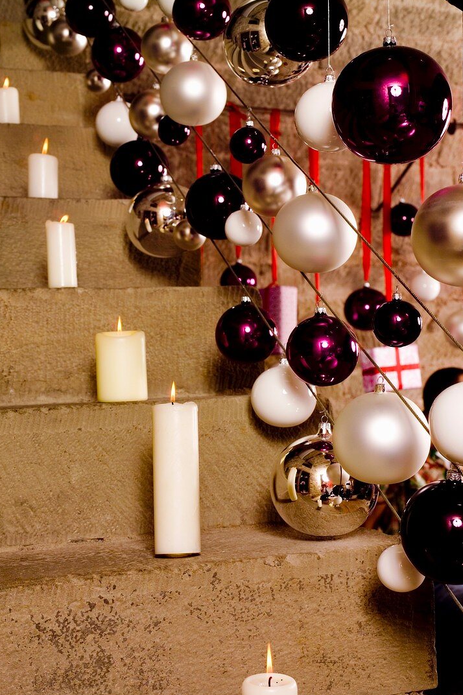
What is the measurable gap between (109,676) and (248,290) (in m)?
0.65

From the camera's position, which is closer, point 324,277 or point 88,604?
point 88,604

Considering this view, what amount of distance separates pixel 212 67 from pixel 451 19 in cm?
128

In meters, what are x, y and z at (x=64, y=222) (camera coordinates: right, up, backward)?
(-0.28, 0.21, -1.27)

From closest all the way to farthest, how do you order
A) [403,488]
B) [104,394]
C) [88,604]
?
[88,604] < [104,394] < [403,488]

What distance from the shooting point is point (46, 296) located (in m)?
1.19

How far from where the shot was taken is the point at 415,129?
657 millimetres

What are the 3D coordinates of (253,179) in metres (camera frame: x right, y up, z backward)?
(0.03, 0.23, -1.05)

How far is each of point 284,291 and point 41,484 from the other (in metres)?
0.89

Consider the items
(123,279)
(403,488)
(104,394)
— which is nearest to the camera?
(104,394)

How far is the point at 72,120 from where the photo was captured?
1.75m

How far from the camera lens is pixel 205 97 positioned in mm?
1155

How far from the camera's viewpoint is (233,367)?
1.25 meters

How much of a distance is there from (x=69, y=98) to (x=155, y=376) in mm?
849

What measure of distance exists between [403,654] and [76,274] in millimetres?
844

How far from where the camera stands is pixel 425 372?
219 cm

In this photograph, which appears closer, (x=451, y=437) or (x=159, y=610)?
(x=451, y=437)

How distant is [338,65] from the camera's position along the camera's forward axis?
2.08 meters

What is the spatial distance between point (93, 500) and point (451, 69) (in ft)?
5.71

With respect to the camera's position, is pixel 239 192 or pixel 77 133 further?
pixel 77 133

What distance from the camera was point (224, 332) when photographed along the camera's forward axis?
113 centimetres

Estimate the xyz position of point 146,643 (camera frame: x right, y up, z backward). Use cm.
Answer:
(-10, -34, -88)

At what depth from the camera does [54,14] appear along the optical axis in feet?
5.89
